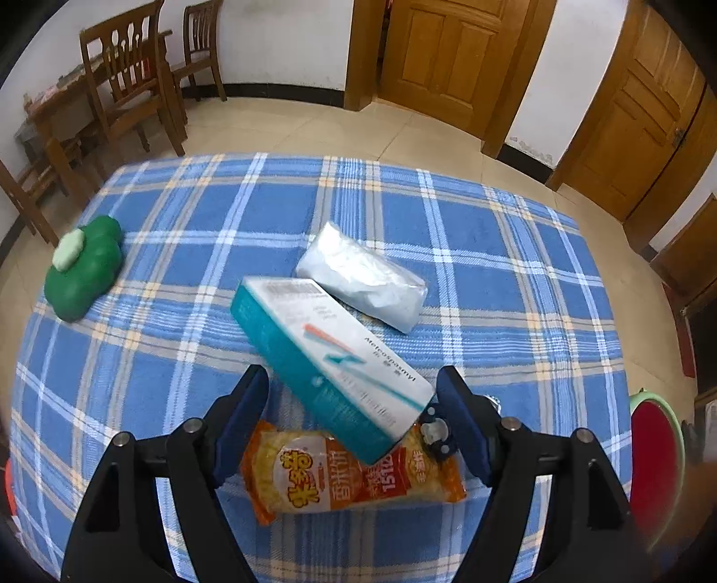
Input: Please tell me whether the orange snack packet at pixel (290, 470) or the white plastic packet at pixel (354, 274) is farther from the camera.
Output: The white plastic packet.
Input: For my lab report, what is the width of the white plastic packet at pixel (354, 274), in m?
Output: About 0.031 m.
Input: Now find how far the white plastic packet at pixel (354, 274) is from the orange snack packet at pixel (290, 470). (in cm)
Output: About 9.8 cm.
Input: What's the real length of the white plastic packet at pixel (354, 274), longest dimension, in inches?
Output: About 2.7 in.
